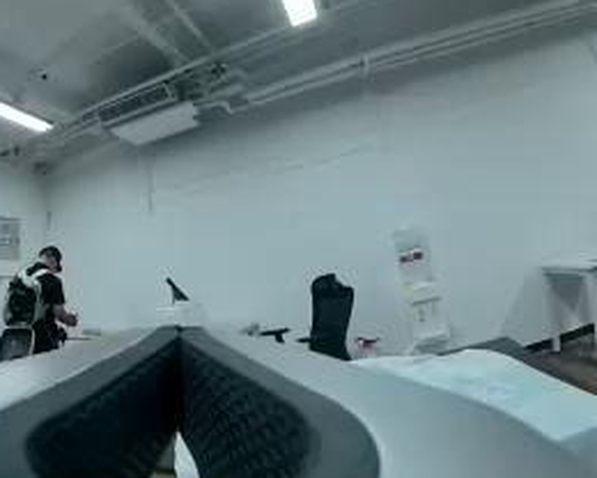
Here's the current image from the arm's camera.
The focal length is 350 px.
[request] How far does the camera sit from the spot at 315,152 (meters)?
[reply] I'd estimate 3.424 m.
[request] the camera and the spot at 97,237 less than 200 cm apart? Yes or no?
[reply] No
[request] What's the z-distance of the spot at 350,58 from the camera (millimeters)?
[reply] It's about 2762 mm away.
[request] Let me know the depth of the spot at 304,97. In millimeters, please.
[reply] That's 3480 mm.
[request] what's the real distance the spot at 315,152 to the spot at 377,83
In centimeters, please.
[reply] 93.8 cm or so.
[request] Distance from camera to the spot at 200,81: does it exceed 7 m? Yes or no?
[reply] No
